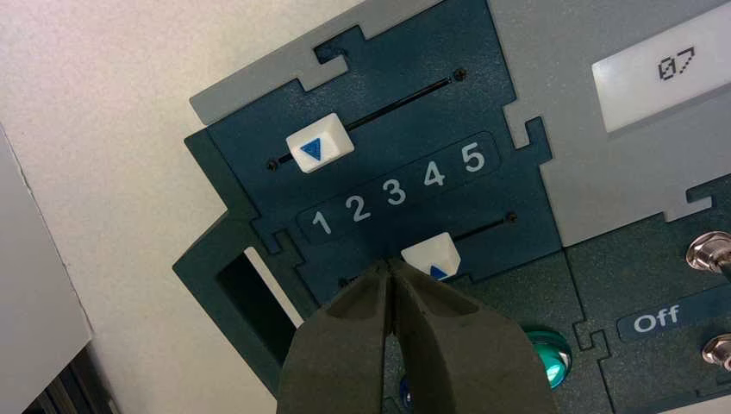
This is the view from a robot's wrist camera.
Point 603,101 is 0.086 metres above the table.
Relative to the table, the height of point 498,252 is 0.087 metres.
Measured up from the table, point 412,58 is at 0.087 metres.
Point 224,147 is 0.088 metres above the table.
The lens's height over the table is 0.216 metres.
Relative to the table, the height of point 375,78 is 0.087 metres.
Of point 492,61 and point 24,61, point 492,61 is higher.
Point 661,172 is 0.086 metres above the table.
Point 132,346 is 0.000 metres above the table.
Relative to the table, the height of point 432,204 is 0.087 metres.
